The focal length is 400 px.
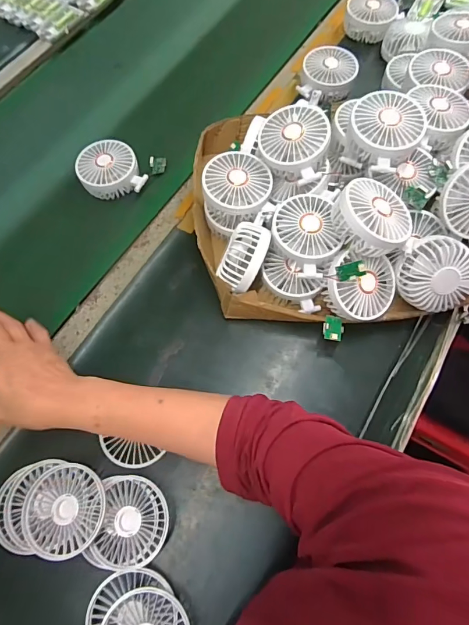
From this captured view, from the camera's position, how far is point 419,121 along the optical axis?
46.3cm

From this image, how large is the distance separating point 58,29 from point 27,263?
48.0cm

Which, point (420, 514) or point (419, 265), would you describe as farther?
point (419, 265)

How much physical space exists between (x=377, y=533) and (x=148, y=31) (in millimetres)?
864

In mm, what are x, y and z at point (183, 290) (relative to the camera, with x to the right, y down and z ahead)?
(-68, -29, 532)

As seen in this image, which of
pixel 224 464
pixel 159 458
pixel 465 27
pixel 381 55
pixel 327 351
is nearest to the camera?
pixel 224 464

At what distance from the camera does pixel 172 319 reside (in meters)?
0.518

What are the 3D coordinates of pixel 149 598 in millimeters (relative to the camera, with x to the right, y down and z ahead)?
(-85, 287, 398)

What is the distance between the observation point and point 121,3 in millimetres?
768

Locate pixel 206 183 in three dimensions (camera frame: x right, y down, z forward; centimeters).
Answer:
(-3.4, -16.0, 49.1)

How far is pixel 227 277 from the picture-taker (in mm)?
482

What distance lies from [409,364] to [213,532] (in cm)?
30.4

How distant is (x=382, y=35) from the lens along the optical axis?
0.673m

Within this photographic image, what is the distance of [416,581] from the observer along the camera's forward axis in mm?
185

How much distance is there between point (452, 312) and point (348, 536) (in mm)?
379

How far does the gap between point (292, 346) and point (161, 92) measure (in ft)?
1.662

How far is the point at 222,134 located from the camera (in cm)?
58.3

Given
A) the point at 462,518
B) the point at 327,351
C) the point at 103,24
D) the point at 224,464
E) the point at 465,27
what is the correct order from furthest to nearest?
the point at 103,24, the point at 465,27, the point at 327,351, the point at 224,464, the point at 462,518

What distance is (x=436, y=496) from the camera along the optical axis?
212 mm

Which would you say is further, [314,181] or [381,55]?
[381,55]

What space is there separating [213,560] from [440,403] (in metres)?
0.521

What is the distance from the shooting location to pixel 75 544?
406 mm

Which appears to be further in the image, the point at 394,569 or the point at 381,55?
the point at 381,55
